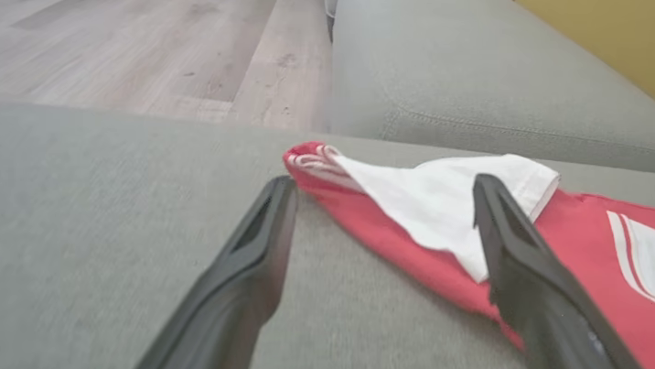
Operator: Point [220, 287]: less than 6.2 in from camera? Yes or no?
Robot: yes
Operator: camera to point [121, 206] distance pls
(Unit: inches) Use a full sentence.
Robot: From where the picture was taken, point [121, 206] is about 11.4 in away.
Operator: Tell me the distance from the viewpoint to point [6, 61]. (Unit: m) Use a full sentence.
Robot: Point [6, 61] is at a depth of 1.223 m.
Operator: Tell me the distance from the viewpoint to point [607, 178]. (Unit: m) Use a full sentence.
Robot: The z-distance from the camera to point [607, 178] is 0.410 m.
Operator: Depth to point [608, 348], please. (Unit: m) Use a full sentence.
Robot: The camera is separated from point [608, 348] by 0.061 m.
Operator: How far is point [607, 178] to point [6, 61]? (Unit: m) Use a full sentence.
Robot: A straight line from point [607, 178] to point [6, 61] would be 1.412 m long.
